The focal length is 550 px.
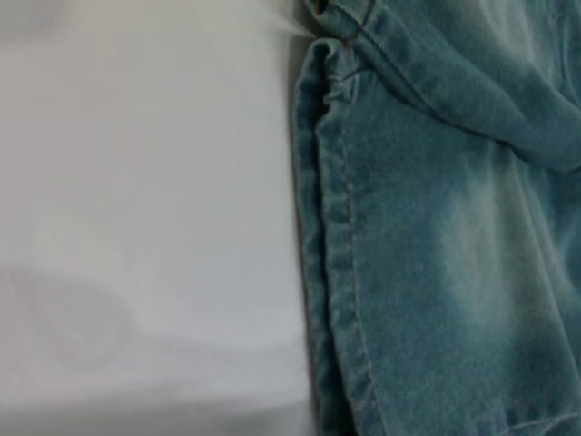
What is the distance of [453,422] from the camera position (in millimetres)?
257

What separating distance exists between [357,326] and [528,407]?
15.1cm

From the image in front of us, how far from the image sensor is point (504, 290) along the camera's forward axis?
0.30 metres

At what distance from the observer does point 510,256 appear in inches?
11.99

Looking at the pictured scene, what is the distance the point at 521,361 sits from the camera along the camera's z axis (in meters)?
0.30

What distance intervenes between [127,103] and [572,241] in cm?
33.4

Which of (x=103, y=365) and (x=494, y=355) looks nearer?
(x=103, y=365)

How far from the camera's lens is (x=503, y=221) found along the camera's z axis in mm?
303

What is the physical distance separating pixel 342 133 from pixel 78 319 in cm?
11.8

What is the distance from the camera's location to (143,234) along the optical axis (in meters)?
0.16

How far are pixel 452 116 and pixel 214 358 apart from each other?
0.529 feet

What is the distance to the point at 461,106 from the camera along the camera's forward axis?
25.5 centimetres

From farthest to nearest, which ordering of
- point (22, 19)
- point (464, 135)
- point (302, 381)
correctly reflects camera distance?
point (464, 135), point (302, 381), point (22, 19)

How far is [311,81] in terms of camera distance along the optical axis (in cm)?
20.3

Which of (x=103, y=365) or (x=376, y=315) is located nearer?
(x=103, y=365)

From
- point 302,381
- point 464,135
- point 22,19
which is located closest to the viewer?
point 22,19

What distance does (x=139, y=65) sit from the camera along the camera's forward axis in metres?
0.16

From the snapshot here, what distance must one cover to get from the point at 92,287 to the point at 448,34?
198 millimetres

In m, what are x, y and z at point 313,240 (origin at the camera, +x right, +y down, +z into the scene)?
(0.011, 0.007, 0.202)

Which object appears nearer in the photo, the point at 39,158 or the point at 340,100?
the point at 39,158

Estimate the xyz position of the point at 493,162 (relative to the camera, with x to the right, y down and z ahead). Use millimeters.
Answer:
(113, -31, 301)

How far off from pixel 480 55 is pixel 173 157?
0.580 ft

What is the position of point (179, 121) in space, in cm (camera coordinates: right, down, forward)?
(-3.2, -3.0, 16.7)
